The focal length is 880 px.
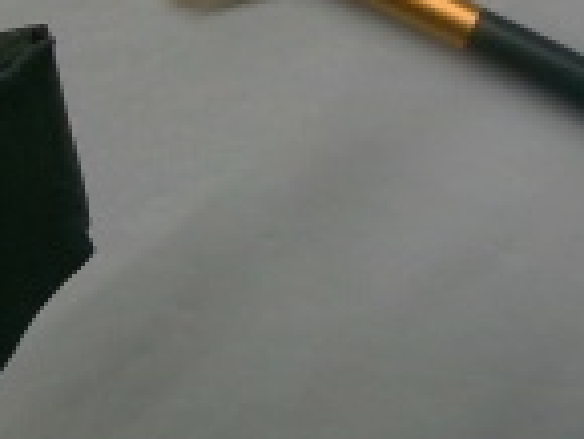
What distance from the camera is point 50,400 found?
142 millimetres

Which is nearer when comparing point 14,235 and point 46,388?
point 14,235

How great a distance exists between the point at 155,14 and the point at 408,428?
0.254 feet

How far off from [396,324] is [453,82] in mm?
40

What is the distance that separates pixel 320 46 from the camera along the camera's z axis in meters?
0.143

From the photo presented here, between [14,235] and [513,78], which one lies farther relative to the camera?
[513,78]

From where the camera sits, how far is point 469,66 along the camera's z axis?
5.52 inches

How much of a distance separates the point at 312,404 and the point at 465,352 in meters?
0.025

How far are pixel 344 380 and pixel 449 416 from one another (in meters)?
0.017

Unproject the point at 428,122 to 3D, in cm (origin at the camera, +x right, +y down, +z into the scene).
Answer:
(2.2, -1.6, 14.0)

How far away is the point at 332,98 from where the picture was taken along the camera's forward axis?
0.142 meters

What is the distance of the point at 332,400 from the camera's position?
5.44 inches

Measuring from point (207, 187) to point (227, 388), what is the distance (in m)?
0.031

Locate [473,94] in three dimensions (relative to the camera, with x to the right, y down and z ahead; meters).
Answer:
(0.030, -0.020, 0.140)

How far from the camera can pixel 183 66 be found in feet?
0.475

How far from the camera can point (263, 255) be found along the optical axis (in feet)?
0.462

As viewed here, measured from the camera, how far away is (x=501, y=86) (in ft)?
0.457

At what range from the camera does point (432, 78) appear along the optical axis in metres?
0.141

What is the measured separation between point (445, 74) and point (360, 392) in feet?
0.172

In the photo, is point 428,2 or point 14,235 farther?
point 428,2

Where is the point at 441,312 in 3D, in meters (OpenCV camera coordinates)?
(0.024, 0.015, 0.137)
